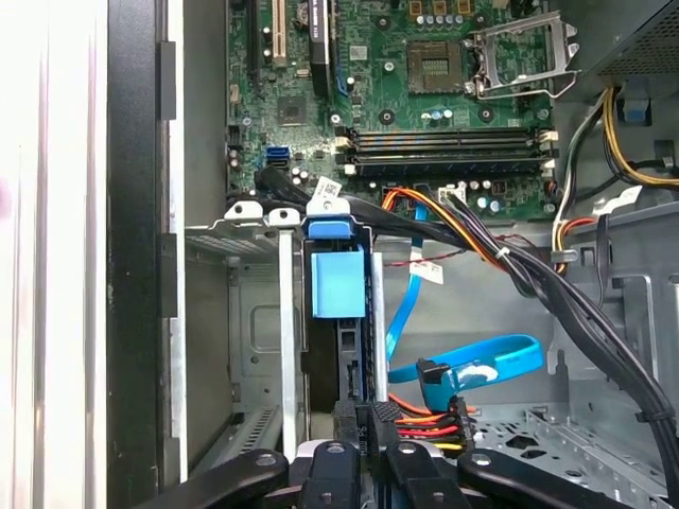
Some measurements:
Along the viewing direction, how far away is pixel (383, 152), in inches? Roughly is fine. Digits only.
12
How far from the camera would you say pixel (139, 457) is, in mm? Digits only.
148
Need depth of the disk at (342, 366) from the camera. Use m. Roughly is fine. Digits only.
0.17
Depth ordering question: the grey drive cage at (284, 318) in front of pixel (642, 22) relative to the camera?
Yes.
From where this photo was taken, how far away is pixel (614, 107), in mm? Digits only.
326
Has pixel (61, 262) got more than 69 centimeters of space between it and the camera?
No.
